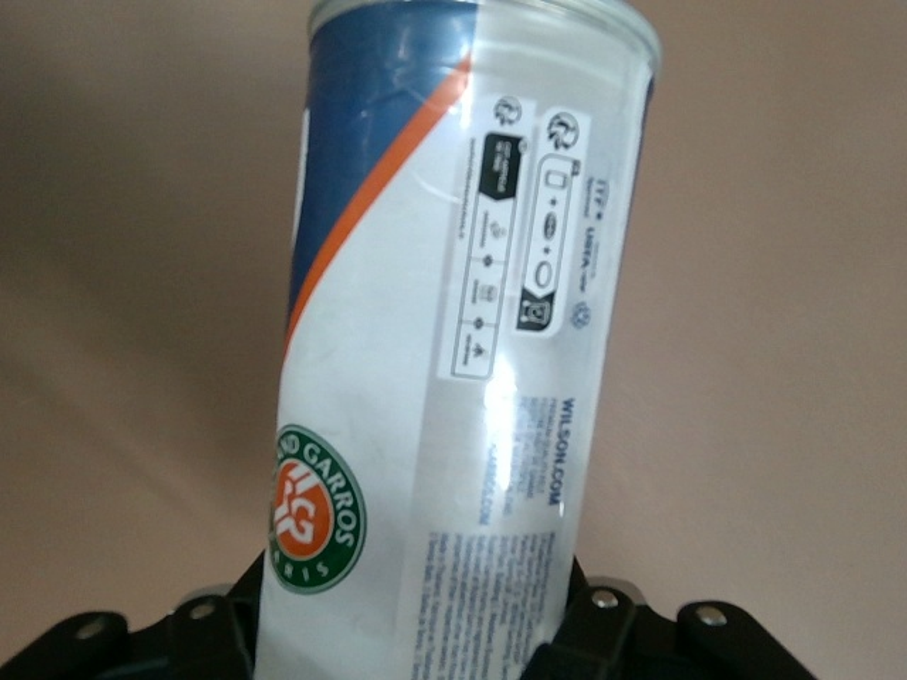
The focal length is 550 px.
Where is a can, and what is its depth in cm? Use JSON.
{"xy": [474, 128], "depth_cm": 8.8}
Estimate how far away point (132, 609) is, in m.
0.29
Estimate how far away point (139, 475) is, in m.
0.28
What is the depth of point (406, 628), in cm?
9.7
